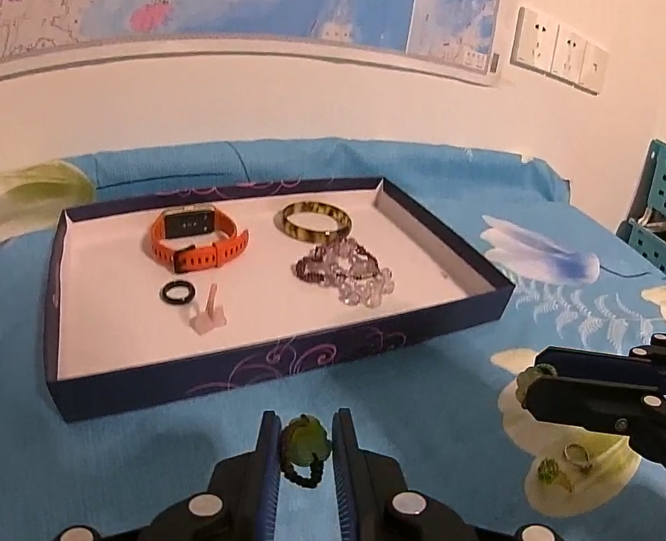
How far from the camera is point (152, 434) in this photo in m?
0.177

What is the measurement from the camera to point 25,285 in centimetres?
24.0

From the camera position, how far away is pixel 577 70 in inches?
21.70

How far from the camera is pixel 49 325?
184 mm

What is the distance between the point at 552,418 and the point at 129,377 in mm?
180

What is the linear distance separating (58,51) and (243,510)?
396 millimetres

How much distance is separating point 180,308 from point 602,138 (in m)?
0.807

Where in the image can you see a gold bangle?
[315,221]

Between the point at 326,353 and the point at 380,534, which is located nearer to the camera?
the point at 380,534

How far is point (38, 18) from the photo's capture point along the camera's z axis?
25.6 centimetres

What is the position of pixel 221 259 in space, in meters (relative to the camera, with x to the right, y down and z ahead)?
(-0.078, -0.008, 0.291)

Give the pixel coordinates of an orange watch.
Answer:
[200, 239]

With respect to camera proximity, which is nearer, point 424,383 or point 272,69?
point 424,383

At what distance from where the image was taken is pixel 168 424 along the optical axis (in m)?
0.184

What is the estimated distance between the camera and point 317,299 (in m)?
0.284

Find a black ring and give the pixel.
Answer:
(177, 292)

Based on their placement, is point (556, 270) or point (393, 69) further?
point (393, 69)

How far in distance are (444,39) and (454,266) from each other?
0.983 ft

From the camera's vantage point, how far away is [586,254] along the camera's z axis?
16.12 inches

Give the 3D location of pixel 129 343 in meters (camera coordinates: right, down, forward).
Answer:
(-0.116, 0.040, 0.219)

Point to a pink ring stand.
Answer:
(207,315)

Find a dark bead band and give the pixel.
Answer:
(304, 450)

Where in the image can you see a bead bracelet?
(348, 274)
